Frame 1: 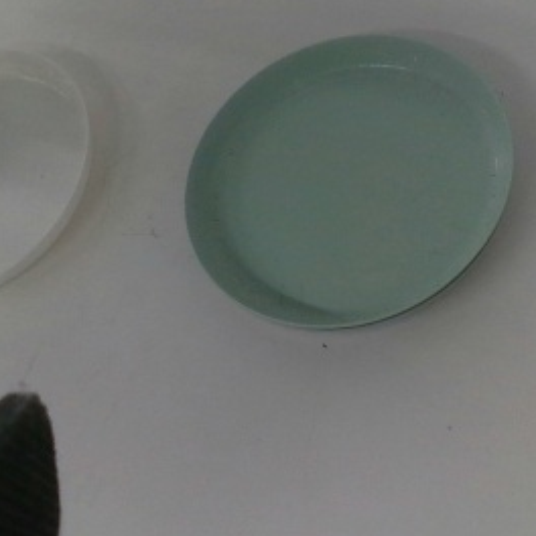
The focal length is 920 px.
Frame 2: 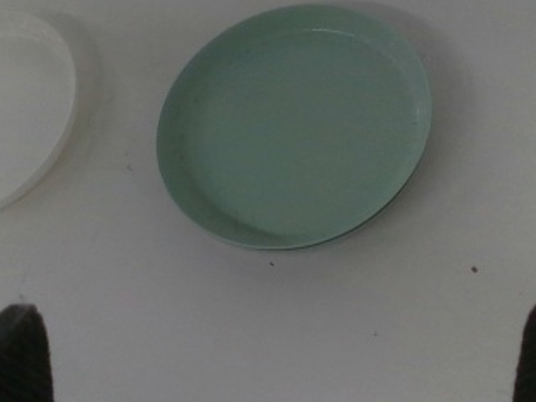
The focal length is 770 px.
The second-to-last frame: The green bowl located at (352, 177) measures 0.19 m across.
